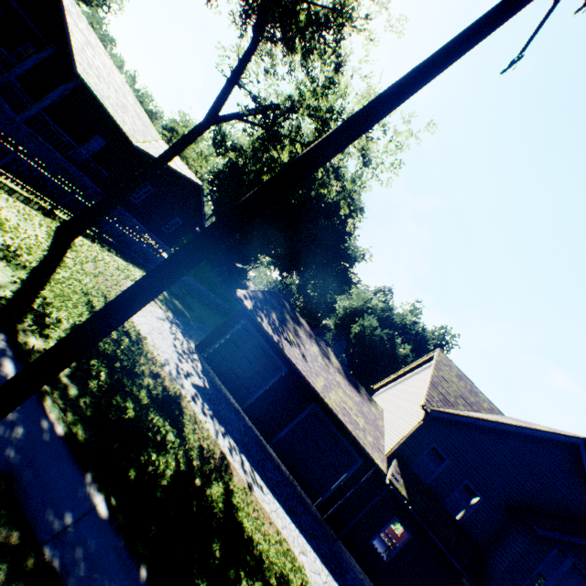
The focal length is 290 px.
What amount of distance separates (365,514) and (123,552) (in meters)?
12.4

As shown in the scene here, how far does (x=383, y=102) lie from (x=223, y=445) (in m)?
10.5

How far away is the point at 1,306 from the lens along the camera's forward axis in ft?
19.2

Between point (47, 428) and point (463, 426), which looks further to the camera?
point (463, 426)

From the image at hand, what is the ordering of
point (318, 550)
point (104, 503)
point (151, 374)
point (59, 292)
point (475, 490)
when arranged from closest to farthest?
point (104, 503) → point (59, 292) → point (151, 374) → point (318, 550) → point (475, 490)

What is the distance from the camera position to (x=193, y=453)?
7.96 m

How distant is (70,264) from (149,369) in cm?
447

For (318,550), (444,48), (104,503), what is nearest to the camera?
(444,48)

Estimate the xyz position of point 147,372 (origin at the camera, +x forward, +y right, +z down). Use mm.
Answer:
(8961, -4438, 2422)

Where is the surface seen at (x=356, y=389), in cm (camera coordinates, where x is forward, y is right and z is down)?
(1794, 390, 591)

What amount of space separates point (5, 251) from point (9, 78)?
1272 centimetres

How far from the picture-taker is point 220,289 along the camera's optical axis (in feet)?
122

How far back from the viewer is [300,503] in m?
12.2

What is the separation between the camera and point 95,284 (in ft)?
34.0

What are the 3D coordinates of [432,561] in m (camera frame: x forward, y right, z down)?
(12.78, 6.09, 11.72)

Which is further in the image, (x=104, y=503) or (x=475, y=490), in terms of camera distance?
(x=475, y=490)

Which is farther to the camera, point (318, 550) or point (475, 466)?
point (475, 466)

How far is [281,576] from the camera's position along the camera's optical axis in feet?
24.0

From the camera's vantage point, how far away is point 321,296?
4700 cm

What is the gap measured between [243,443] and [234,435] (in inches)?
19.7

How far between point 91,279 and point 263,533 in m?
9.72

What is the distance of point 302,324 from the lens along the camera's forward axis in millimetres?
19406

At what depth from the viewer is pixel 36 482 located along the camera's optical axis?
396cm
